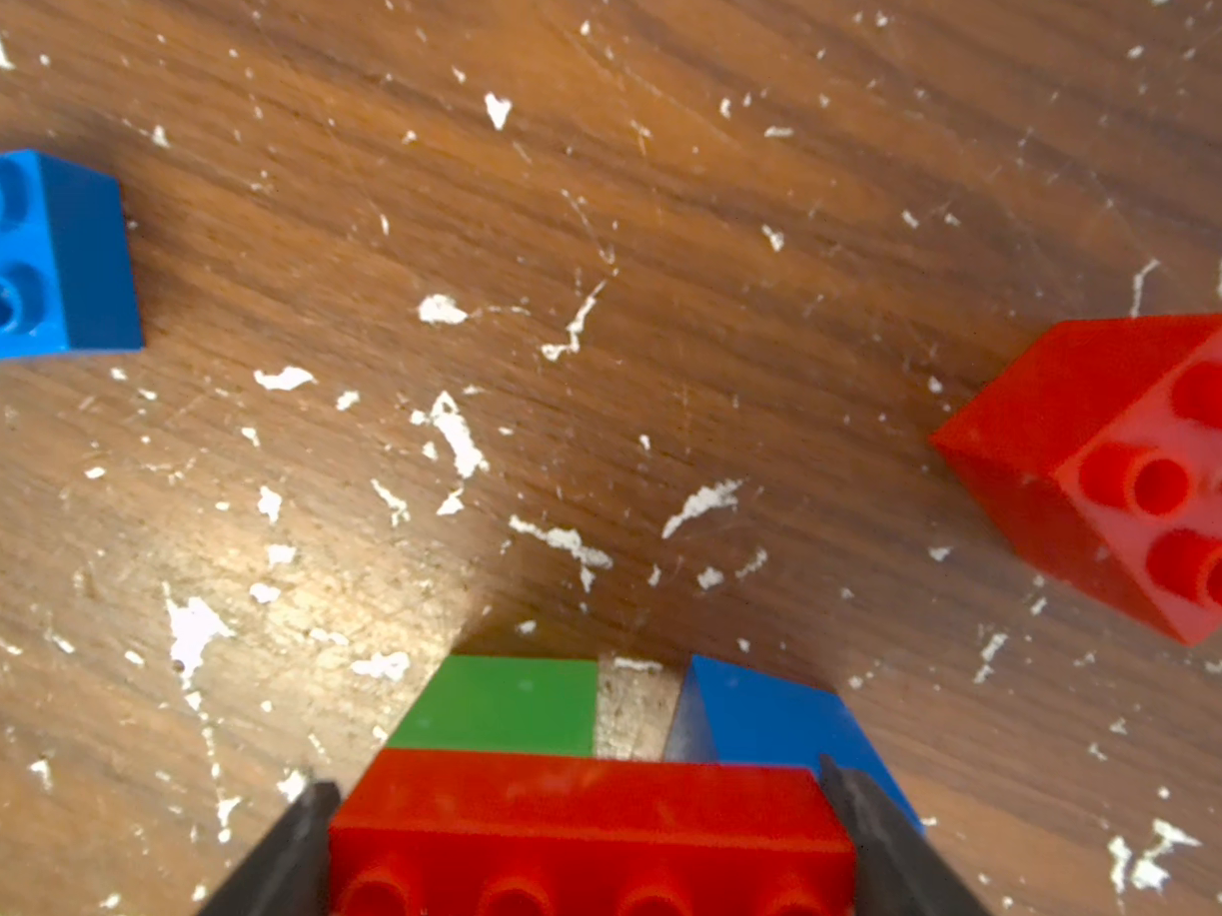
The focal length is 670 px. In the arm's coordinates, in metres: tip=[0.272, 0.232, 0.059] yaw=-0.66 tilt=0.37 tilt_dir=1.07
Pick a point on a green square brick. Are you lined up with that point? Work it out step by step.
Green square brick: pixel (523, 706)
Spot straight below the gripper: (567, 823)
Error right in the image ≈ -0.009 m
Error up in the image ≈ 0.006 m
Image right, in the arm's axes = (cos(yaw), sin(yaw)) = (cos(-0.66), sin(-0.66)) = (0.790, -0.613)
Image up, in the arm's axes = (-sin(yaw), cos(yaw)) = (0.613, 0.790)
Move = error right × image right + error up × image up = -0.009 × (0.790, -0.613) + 0.006 × (0.613, 0.790) = (-0.003, 0.010) m
Goal = tip + move = (0.272, 0.232) + (-0.003, 0.010) = (0.269, 0.242) m
Distance to move = √((-0.003)² + 0.010²) = 0.010 m
Lined up (within 0.02 m)? 0.010 < 0.02, so yes
